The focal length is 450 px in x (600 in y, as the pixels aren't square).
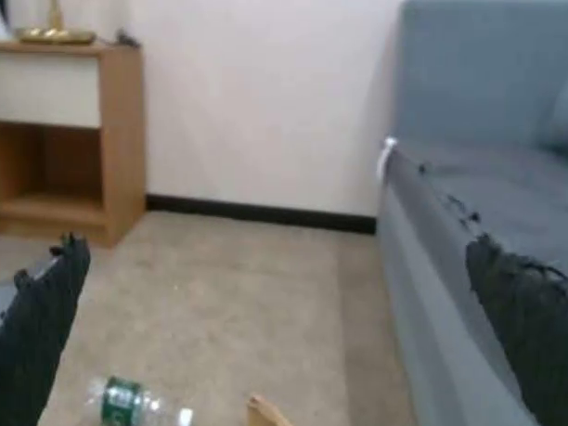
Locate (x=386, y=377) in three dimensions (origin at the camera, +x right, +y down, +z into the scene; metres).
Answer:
(0.206, 0.252, 0.930)

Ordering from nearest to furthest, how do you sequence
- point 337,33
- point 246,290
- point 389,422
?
point 389,422, point 246,290, point 337,33

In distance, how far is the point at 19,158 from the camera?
1.428 meters

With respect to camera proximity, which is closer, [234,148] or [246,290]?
[246,290]

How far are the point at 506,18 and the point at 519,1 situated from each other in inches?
1.64

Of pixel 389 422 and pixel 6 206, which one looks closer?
pixel 389 422

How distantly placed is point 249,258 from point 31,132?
834mm

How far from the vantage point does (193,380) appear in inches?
33.46

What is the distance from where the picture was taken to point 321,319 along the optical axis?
1.093 metres

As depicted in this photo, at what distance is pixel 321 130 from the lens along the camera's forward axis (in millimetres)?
1538

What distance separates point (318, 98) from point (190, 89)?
0.433 meters

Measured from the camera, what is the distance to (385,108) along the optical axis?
4.952 feet

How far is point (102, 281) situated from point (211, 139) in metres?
0.577

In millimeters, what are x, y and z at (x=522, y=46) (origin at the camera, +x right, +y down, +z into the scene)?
(625, -327, 1287)

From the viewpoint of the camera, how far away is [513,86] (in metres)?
1.299

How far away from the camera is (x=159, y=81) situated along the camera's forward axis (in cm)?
154.7

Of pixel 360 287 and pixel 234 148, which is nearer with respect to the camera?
pixel 360 287

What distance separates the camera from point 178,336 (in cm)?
97.1

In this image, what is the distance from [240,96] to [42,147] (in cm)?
72.7

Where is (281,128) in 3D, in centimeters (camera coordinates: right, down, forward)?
(-1.2, -21.1, 154.6)

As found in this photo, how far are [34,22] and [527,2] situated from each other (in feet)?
4.985

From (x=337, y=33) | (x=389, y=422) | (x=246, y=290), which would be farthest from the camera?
(x=337, y=33)

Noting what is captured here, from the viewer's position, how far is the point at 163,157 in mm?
1593
